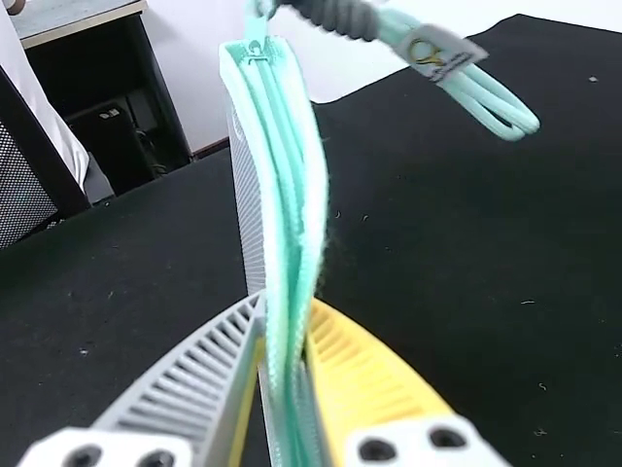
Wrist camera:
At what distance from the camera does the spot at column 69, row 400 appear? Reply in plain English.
In camera coordinates, the spot at column 69, row 400 has a depth of 30.0 centimeters.

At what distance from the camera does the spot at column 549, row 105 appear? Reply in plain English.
In camera coordinates, the spot at column 549, row 105 has a depth of 44.3 centimeters.

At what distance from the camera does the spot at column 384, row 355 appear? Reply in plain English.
In camera coordinates, the spot at column 384, row 355 has a depth of 9.2 centimeters.

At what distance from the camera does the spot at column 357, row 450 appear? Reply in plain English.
In camera coordinates, the spot at column 357, row 450 has a depth of 6.9 centimeters.

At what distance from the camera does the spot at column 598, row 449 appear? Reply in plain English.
In camera coordinates, the spot at column 598, row 449 has a depth of 23.1 centimeters.

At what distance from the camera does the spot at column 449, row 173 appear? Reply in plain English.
In camera coordinates, the spot at column 449, row 173 has a depth of 39.6 centimeters.

